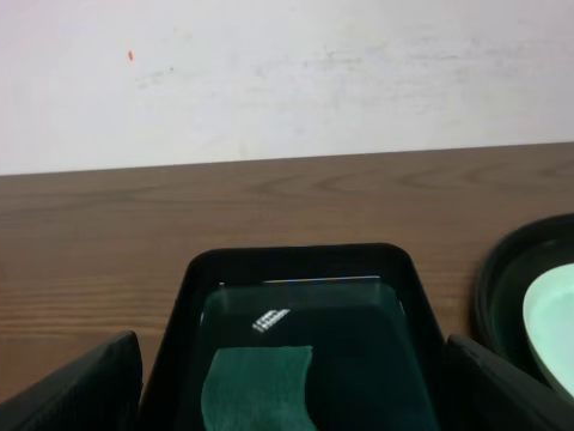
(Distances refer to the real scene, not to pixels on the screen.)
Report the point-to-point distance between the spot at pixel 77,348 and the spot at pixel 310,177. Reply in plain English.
Approximately 35.2 cm.
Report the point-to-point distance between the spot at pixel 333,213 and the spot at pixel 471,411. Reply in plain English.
Approximately 38.9 cm.
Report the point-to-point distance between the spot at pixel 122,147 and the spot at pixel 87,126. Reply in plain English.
Approximately 5.6 cm.
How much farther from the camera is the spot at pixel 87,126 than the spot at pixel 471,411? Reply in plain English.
By about 49.9 cm.
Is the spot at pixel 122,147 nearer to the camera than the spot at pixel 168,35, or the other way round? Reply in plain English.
the spot at pixel 168,35
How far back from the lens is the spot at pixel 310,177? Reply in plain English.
The camera is 55.2 cm from the spot at pixel 310,177.
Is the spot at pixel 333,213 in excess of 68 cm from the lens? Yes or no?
No.
